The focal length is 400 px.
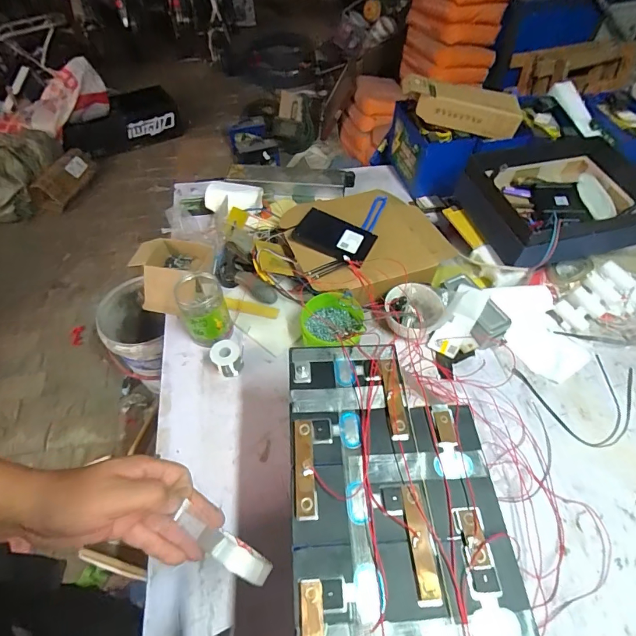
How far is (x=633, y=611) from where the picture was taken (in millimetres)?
545

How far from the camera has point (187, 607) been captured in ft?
1.77

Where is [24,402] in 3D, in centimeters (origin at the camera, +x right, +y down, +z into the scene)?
(-119.0, 34.4, 163.1)

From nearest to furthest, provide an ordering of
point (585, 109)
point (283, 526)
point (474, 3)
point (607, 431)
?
point (283, 526)
point (607, 431)
point (585, 109)
point (474, 3)

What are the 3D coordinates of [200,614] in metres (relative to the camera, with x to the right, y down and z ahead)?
(-0.157, 0.395, 0.536)

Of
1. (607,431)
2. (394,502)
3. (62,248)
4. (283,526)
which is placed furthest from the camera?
(62,248)

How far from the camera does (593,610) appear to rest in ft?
1.80

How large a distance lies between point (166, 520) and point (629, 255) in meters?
1.02

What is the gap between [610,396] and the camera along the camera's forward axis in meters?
0.74

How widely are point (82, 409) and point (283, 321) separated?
3.855 feet

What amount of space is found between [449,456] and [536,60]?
2.24 meters

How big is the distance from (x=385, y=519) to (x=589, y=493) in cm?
41.9

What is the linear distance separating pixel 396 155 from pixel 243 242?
21.85 inches

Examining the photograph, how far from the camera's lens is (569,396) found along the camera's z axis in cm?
74.0

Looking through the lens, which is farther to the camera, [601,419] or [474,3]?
[474,3]

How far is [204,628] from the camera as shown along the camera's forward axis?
20.73 inches

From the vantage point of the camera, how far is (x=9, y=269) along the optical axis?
2115 millimetres

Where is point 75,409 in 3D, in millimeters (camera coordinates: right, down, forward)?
(-955, 359, 1582)

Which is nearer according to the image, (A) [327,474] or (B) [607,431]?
(A) [327,474]

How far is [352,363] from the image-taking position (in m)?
0.54

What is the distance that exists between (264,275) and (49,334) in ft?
5.02

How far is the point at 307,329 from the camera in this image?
0.79 m

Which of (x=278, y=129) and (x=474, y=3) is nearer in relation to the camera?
(x=474, y=3)
